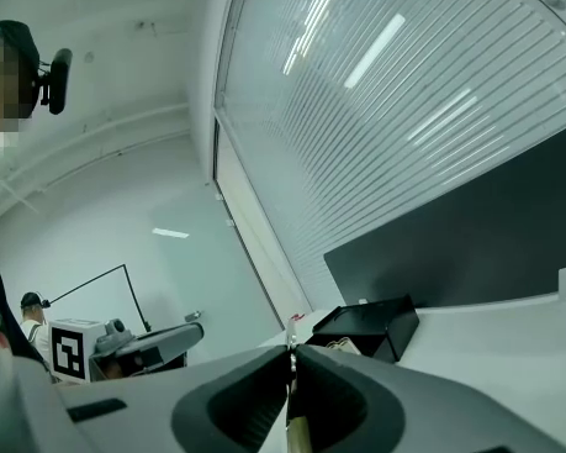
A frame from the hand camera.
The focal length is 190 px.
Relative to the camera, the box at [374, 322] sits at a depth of 34 centimeters.
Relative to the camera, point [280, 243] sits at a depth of 107 centimeters.
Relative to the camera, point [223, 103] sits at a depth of 124 centimeters.
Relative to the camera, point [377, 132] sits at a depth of 41 centimeters.
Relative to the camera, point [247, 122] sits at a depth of 100 centimeters.
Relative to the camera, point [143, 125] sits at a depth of 204 centimeters.
